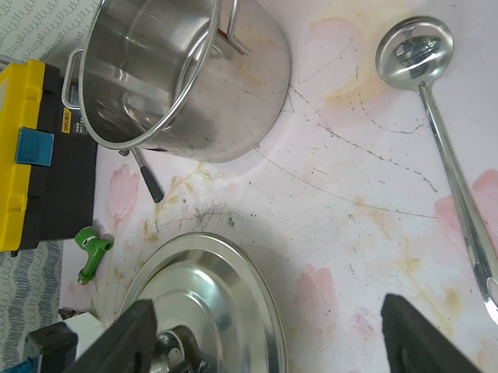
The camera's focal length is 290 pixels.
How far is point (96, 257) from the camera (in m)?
0.584
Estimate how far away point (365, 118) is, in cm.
34.9
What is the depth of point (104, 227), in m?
0.612
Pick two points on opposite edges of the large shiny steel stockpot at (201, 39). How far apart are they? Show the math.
Physical size ≈ 29.3 cm
Opposite edges: (92, 24), (289, 52)
Apparent size = √((289 − 92)² + (52 − 24)²) = 199 px
